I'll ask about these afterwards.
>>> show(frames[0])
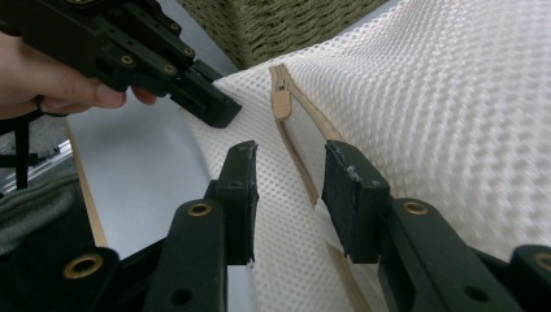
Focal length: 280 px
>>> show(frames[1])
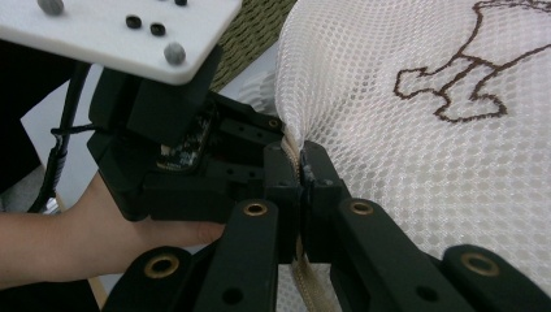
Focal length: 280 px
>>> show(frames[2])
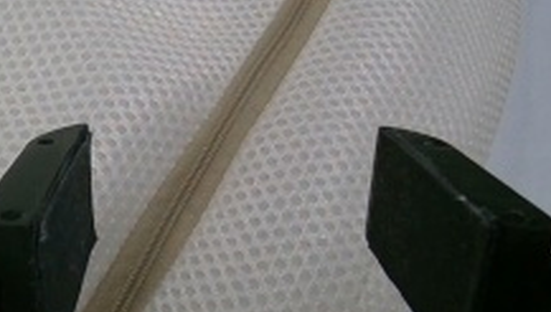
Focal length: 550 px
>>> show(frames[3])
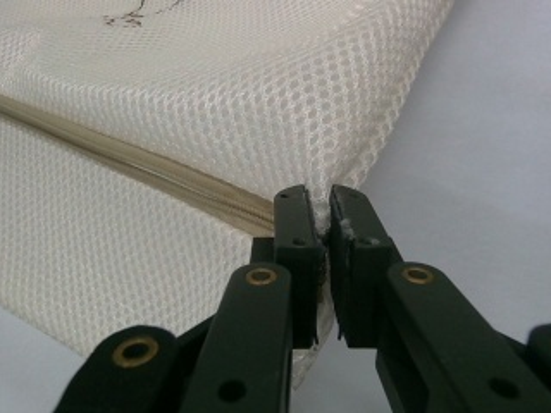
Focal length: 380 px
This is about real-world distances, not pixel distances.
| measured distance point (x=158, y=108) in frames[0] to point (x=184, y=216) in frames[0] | 23.6 cm |
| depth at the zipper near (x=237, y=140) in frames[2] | 16.3 cm |
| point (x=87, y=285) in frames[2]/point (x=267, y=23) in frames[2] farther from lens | point (x=267, y=23) in frames[2] |
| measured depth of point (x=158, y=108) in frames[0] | 27.7 cm |
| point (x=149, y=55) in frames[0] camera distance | 15.9 cm |
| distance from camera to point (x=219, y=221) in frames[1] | 13.0 cm |
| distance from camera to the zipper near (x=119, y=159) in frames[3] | 16.6 cm |
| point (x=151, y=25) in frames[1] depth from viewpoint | 8.2 cm |
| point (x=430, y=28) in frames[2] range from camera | 19.9 cm |
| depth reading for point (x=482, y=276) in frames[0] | 5.0 cm |
